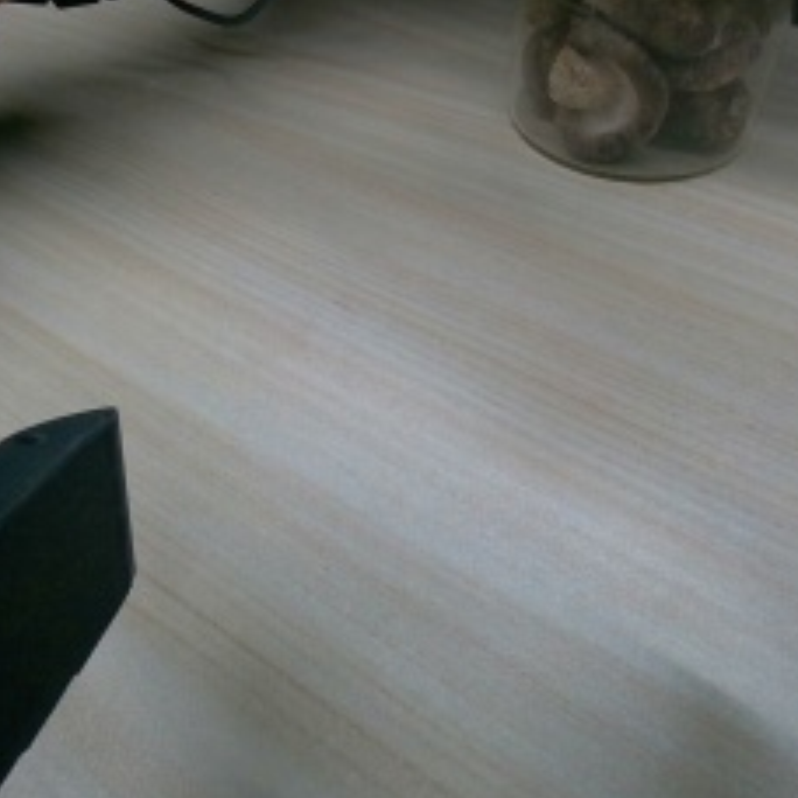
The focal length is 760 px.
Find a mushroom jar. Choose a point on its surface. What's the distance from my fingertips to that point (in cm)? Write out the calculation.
Where the fingertips would meet: pixel (475, 443), depth ~ 11.2 cm
Mushroom jar: pixel (649, 36), depth ~ 16.5 cm
Forward = object depth - fingertip depth = 16.5 - 11.2 = 5.3 cm
Right of the fingertips ~ 4.2 cm
Down from the fingertips ~ -8.5 cm
Distance = sqrt(forward**2 + right**2 + down**2) = sqrt(5.3**2 + 4.2**2 + (-8.5)**2) = 10.9 cm
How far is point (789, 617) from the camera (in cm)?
11.7
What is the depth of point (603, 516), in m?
0.129
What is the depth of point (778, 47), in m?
0.175
